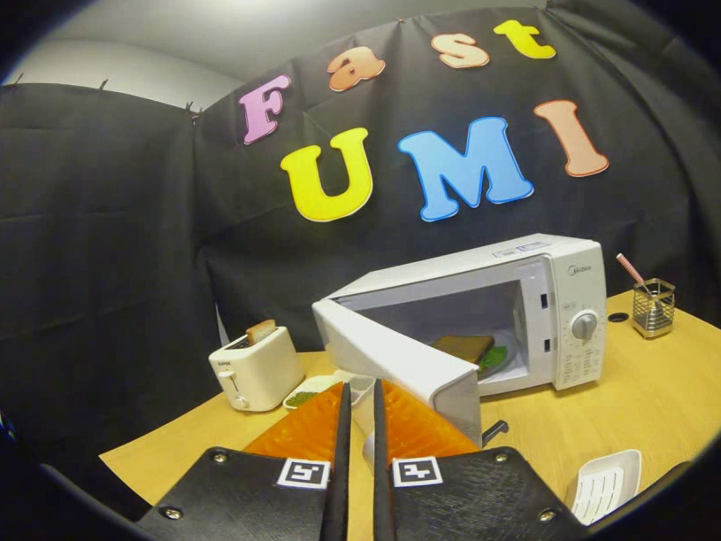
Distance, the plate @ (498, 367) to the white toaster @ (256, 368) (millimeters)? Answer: 434 mm
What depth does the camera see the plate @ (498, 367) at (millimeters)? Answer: 402 mm
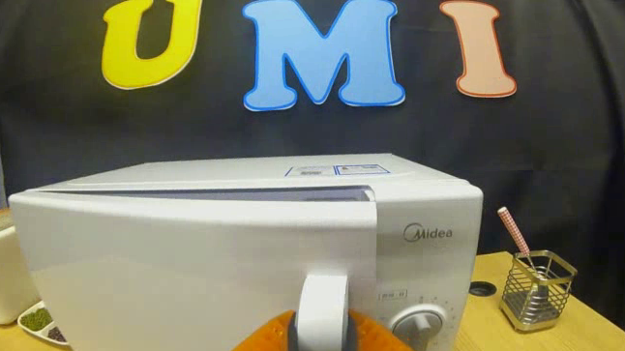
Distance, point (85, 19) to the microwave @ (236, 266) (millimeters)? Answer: 935 mm
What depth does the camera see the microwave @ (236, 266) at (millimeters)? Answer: 155 mm
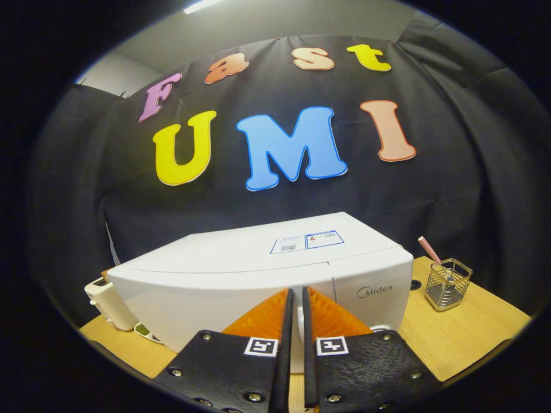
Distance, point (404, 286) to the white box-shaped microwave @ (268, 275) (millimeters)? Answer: 115 mm
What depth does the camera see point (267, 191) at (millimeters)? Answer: 588 mm
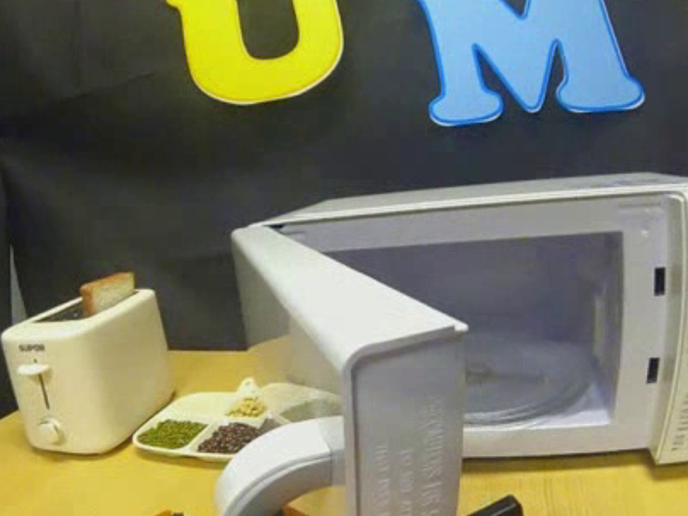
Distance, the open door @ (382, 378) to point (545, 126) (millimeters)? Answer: 738 mm
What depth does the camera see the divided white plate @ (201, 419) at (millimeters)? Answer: 557 mm
